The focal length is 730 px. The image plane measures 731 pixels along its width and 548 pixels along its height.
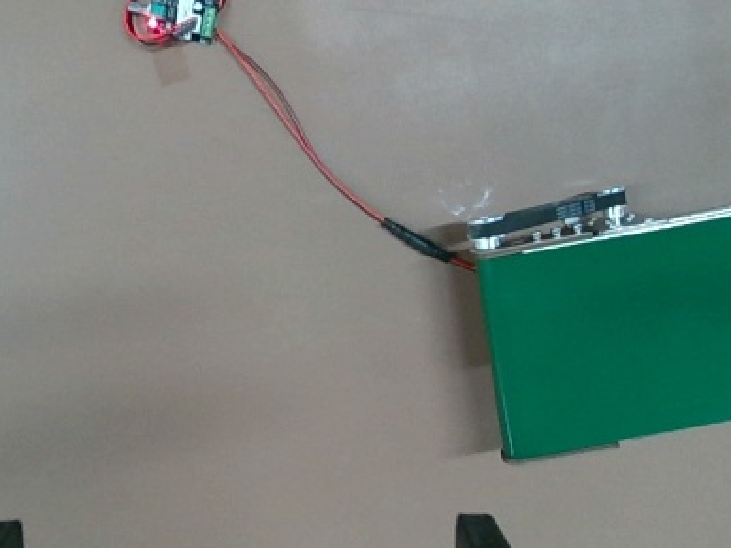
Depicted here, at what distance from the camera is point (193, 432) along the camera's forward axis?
58.5 centimetres

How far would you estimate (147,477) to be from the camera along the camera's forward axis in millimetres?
588

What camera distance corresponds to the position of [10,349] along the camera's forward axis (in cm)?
55.9

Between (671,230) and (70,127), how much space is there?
17.31 inches

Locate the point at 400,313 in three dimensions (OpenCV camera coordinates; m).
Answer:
(0.026, 0.031, 0.584)

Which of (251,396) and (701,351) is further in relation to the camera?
(251,396)

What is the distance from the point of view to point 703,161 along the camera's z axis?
1.921ft

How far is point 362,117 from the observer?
1.821ft

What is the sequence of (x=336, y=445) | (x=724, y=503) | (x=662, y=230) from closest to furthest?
1. (x=662, y=230)
2. (x=336, y=445)
3. (x=724, y=503)

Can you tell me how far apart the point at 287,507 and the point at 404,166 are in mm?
294

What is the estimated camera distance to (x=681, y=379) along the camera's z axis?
1.761ft

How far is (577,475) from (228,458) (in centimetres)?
28.7

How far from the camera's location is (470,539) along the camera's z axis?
0.471 ft

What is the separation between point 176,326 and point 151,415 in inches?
3.03

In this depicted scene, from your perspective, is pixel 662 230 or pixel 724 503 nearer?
pixel 662 230

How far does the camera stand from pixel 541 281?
518 millimetres

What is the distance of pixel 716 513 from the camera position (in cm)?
63.9

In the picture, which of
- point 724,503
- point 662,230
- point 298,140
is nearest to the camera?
point 662,230

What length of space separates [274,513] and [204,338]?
159 mm

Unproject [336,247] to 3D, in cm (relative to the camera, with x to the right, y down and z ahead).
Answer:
(-2.4, -2.1, 57.0)

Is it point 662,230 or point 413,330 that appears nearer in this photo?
point 662,230

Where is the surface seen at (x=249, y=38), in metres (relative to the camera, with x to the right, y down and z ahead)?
(-0.087, -0.176, 0.537)

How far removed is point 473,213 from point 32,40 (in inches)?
14.18
